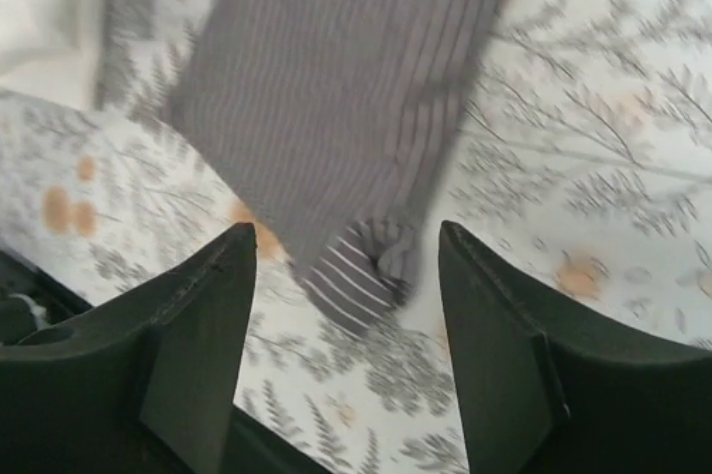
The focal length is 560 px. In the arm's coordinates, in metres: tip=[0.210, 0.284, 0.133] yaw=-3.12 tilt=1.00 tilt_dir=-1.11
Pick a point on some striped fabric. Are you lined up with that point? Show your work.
Striped fabric: at (320, 89)
Where the gripper would land, going straight down: (498, 207)
Error right in the image ≈ -0.097 m
Error up in the image ≈ 0.060 m
Image right, in the arm's axes = (cos(yaw), sin(yaw)) = (cos(-3.12), sin(-3.12)) = (-1.000, -0.022)
Image up, in the arm's axes = (-sin(yaw), cos(yaw)) = (0.022, -1.000)
Move = error right × image right + error up × image up = -0.097 × (-1.000, -0.022) + 0.060 × (0.022, -1.000) = (0.098, -0.058) m
Goal = tip + move = (0.210, 0.284) + (0.098, -0.058) = (0.308, 0.226) m
Distance to move = √(0.098² + (-0.058)²) = 0.114 m
Lined up (within 0.02 m)? 0.114 ≥ 0.02, so no
